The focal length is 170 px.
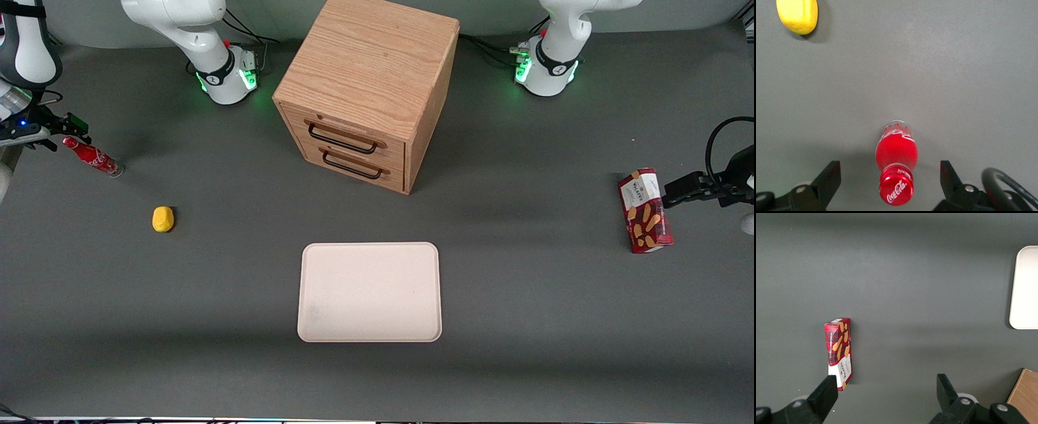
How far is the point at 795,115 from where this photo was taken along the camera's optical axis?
302mm

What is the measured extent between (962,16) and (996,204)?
0.987 feet

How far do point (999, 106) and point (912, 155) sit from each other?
0.709 feet

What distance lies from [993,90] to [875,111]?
216 millimetres

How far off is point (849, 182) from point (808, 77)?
206mm

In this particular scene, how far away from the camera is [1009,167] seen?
31.7 centimetres

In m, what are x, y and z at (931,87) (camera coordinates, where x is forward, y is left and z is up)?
(0.303, -0.058, 0.032)

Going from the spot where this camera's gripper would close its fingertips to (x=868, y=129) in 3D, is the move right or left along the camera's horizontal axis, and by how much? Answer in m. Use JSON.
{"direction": "left", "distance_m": 0.045}

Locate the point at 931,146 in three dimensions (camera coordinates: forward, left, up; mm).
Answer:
(311, -59, -75)

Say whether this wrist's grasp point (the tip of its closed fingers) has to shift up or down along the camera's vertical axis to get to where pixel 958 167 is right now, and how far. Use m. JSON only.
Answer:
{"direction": "down", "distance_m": 0.063}

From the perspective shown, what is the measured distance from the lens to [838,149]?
308 millimetres

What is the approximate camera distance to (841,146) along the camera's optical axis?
1.010 feet

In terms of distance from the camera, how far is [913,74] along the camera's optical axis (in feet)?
0.99

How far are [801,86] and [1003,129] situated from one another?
0.38 meters

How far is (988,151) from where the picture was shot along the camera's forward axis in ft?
1.03

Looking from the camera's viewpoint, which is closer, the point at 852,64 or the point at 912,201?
the point at 852,64

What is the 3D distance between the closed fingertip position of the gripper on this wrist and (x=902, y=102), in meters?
0.16

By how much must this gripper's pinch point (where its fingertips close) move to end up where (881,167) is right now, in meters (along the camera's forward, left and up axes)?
(0.015, 0.008, -0.009)

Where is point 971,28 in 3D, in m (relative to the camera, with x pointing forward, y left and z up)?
(0.297, -0.128, 0.137)

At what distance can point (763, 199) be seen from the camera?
9.3 cm

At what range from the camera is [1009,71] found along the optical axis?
0.30 m

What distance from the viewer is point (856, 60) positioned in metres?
0.30

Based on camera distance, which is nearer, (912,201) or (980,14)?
(980,14)

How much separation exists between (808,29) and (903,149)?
0.808 feet

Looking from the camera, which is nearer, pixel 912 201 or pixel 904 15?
pixel 904 15
